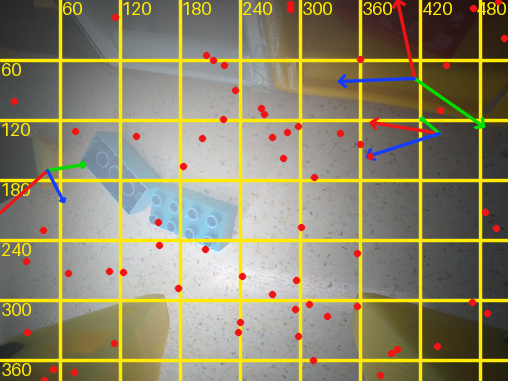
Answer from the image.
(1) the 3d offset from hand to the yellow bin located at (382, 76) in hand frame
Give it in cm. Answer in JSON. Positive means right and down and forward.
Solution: {"right_cm": 5.9, "down_cm": -5.7, "forward_cm": 8.9}
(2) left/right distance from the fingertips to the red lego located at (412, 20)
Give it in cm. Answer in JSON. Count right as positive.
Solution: {"right_cm": 7.5}
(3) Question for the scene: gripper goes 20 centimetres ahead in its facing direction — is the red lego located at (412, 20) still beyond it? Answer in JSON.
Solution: {"value": false}
